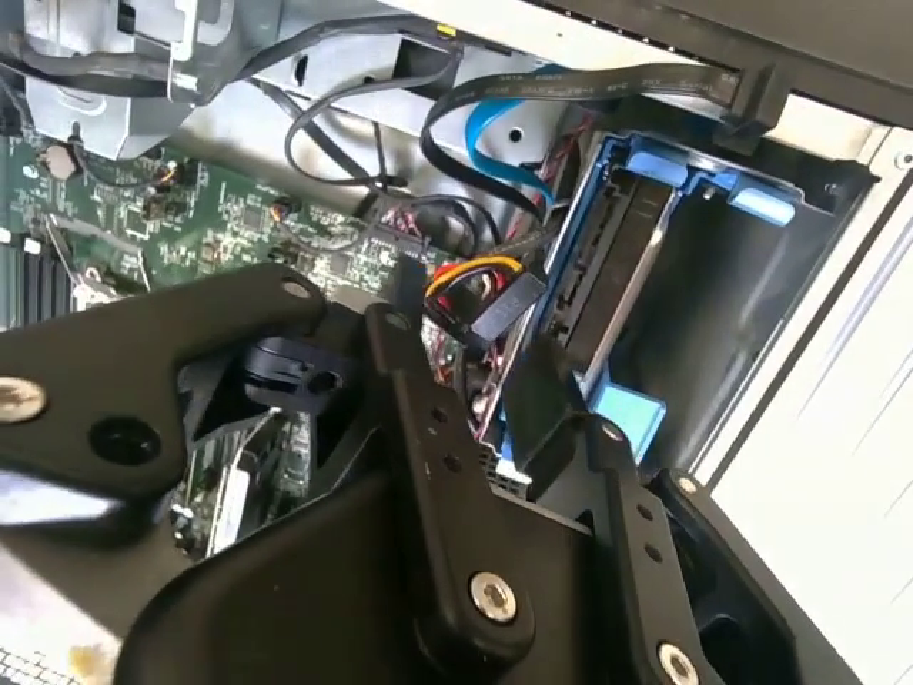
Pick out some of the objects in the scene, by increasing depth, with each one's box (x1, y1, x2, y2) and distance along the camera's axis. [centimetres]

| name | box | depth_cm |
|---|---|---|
| black ribbon cable | [421, 64, 740, 223] | 12.6 |
| blue drive bracket | [621, 136, 803, 227] | 15.5 |
| blue cable | [465, 64, 565, 208] | 16.4 |
| black ribbon cable | [234, 14, 439, 80] | 20.3 |
| black ribbon cable | [0, 54, 167, 98] | 22.9 |
| black ribbon cable | [248, 80, 405, 187] | 30.9 |
| green circuit board | [0, 138, 448, 295] | 34.0 |

